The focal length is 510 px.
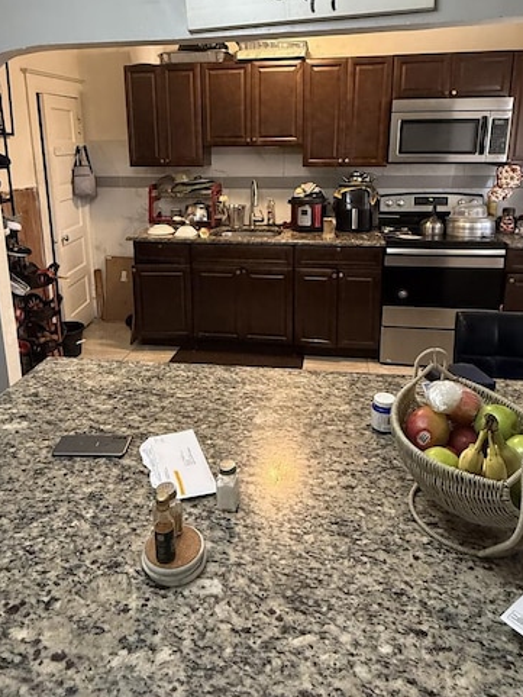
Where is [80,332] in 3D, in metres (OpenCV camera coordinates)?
(-1.35, -0.15, 3.78)

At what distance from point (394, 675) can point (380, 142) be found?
343 cm

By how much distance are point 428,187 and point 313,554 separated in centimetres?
359

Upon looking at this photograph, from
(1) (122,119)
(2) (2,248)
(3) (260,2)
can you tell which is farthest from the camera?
(1) (122,119)

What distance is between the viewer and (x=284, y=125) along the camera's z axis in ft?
11.8

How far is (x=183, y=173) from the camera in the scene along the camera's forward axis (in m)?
4.22

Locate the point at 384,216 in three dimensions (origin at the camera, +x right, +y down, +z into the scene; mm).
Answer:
(974, -1084, 3996)

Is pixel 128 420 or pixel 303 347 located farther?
pixel 303 347

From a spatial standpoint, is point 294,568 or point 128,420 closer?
point 294,568

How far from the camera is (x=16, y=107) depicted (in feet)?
10.8

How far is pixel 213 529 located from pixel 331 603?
25cm

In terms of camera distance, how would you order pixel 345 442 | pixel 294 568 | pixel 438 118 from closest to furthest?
pixel 294 568, pixel 345 442, pixel 438 118

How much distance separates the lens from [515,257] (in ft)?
11.2

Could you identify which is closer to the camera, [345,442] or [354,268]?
[345,442]

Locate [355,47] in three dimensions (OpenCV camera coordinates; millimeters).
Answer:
(731, -2355, 3663)

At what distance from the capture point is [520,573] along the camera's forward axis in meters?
0.97

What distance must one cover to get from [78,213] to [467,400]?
13.2 ft

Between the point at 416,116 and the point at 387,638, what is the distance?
3389mm

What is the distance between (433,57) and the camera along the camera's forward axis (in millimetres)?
3274

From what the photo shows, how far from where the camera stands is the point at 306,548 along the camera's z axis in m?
1.01

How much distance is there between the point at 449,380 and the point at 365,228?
277 cm

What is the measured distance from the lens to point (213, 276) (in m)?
3.77

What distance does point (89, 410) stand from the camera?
4.70ft
